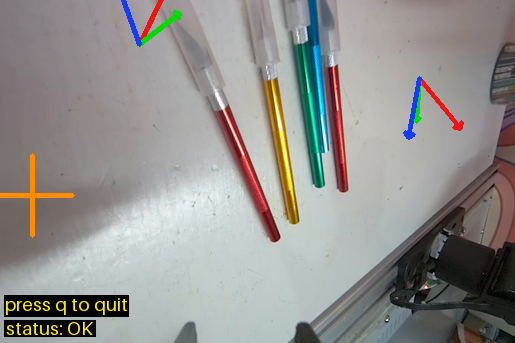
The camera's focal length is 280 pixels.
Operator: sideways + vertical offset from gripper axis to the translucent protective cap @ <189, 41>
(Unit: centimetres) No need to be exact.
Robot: 2 to the left and 8 up
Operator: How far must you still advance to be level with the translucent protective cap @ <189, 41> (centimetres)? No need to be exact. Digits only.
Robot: 7
